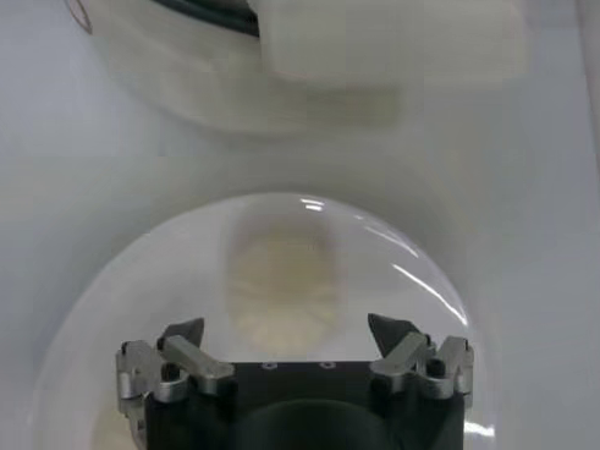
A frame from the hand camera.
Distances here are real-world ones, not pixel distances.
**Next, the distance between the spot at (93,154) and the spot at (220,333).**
approximately 6.0 inches

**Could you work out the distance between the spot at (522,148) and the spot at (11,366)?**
approximately 16.4 inches

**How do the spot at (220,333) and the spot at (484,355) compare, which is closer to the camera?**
the spot at (220,333)

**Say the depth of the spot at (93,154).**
approximately 10.6 inches

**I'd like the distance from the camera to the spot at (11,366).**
approximately 9.7 inches

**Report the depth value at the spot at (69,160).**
approximately 10.5 inches

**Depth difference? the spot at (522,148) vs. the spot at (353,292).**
approximately 2.0 inches

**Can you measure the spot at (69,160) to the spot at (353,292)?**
approximately 8.7 inches

